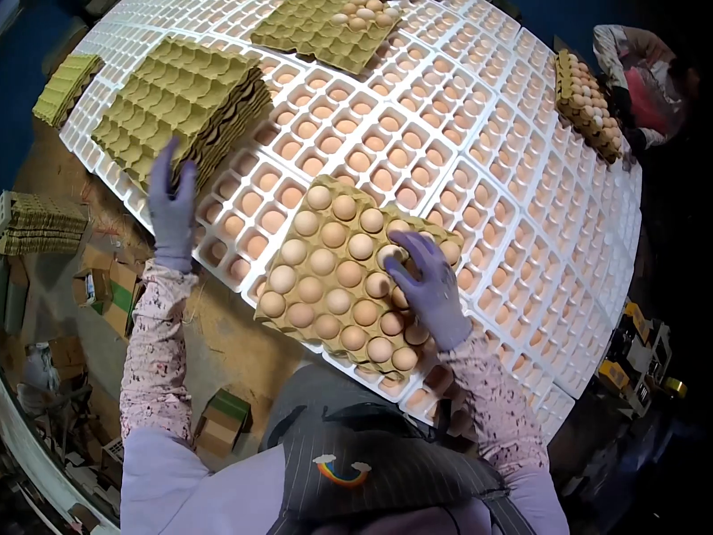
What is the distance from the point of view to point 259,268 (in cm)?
47.0

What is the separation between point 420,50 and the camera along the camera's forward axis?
52.3cm

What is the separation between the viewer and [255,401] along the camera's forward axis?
127.7 centimetres

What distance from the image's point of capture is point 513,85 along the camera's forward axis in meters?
0.527

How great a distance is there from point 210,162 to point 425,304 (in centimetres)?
42.3

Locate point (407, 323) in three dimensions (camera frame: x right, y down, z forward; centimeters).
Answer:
(8.9, 9.6, 45.8)

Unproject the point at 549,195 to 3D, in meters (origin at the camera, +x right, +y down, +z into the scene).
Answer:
(0.489, -0.173, 0.542)

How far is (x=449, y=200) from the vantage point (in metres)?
0.536

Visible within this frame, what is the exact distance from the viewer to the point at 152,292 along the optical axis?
26.4cm

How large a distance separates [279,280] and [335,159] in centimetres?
24.7

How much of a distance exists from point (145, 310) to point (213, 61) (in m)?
0.414

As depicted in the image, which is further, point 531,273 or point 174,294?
point 531,273

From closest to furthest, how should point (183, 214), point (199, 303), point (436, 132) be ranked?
point (183, 214), point (436, 132), point (199, 303)

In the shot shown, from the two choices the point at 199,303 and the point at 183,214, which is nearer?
the point at 183,214

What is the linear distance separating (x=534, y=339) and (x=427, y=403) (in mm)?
291

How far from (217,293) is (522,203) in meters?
1.340

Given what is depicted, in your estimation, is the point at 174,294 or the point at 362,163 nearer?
the point at 174,294

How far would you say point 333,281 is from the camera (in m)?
0.450

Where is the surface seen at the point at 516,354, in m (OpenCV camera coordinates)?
(0.369, 0.196, 0.524)

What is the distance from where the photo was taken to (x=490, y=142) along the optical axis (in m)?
0.545

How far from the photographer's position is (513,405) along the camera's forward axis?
0.970ft

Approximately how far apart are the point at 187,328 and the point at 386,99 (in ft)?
4.755

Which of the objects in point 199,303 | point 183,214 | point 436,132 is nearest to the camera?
point 183,214
